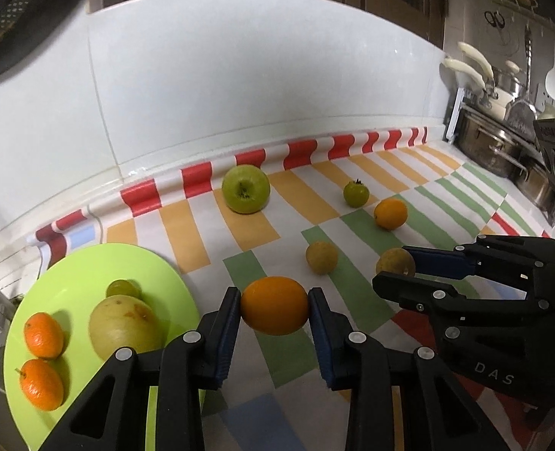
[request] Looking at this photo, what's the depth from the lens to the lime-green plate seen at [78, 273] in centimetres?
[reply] 16.0 cm.
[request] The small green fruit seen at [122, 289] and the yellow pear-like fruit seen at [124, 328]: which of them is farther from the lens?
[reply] The small green fruit.
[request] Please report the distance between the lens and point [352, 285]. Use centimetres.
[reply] 17.8 cm.
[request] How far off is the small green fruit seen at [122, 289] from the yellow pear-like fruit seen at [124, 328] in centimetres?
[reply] 5.0 cm.
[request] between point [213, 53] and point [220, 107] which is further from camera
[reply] Point [220, 107].
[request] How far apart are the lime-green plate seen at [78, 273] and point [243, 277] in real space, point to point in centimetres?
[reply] 16.5 cm.
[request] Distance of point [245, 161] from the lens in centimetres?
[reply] 26.5 cm.
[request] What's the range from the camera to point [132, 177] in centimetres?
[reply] 22.7 cm.
